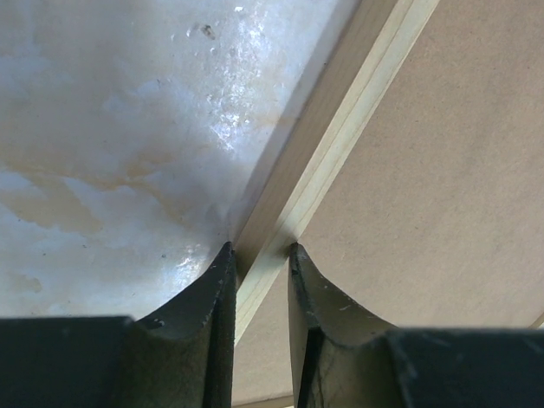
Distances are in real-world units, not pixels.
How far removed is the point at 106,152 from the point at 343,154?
0.254ft

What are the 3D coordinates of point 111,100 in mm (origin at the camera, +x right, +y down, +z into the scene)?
(-44, -28, 100)

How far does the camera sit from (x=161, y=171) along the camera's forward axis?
119 millimetres

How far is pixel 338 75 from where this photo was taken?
0.121m

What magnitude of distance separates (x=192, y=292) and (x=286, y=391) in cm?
17.4

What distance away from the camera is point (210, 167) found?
0.416ft

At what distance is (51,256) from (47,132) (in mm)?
43

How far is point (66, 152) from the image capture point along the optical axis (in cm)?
10.3

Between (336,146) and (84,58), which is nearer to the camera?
(84,58)

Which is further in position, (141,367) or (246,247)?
(246,247)

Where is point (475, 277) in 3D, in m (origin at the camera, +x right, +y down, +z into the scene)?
(0.145, 0.052, 0.268)

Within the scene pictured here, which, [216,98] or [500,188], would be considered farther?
[500,188]

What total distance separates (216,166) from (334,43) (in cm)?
5.6

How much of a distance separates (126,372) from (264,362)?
0.614ft

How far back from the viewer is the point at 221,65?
0.357ft

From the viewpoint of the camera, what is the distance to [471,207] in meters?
0.209

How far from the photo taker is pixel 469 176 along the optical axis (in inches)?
7.49

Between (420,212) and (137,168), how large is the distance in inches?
5.48

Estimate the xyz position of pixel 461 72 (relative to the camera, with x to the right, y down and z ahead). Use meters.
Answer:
(0.074, -0.052, 0.147)

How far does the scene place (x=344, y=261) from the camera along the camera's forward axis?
0.185 m

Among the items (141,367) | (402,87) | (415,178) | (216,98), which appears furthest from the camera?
(415,178)

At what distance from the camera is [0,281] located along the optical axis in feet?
0.375

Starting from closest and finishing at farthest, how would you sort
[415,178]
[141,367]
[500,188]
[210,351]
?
1. [141,367]
2. [210,351]
3. [415,178]
4. [500,188]
